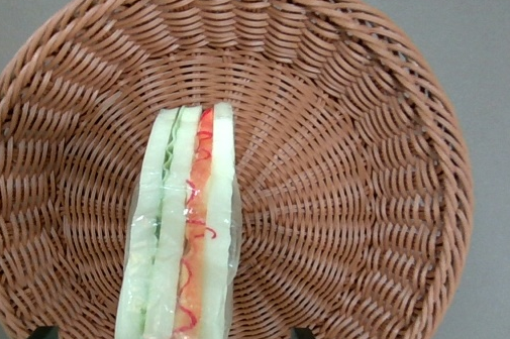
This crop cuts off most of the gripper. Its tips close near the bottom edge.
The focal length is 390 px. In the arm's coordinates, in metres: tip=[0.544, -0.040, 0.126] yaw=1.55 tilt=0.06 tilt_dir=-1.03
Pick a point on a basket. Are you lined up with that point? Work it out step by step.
Basket: pixel (366, 214)
Going straight down, the gripper lands at: (178, 331)
Offset right in the image ≈ 0.115 m
Offset up in the image ≈ 0.025 m
Image right, in the arm's axes = (cos(yaw), sin(yaw)) = (cos(1.55), sin(1.55)) = (0.021, 1.000)
Image up, in the arm's axes = (-sin(yaw), cos(yaw)) = (-1.000, 0.021)
Move = offset right · image right + offset up · image up = 0.115 · (0.021, 1.000) + 0.025 · (-1.000, 0.021) = (-0.023, 0.116) m
Goal = tip + move = (0.544, -0.040) + (-0.023, 0.116) = (0.521, 0.076) m
Length of the move = √((-0.023)² + 0.116²) = 0.118 m
Lined up (within 0.02 m)? 0.118 ≥ 0.02, so no
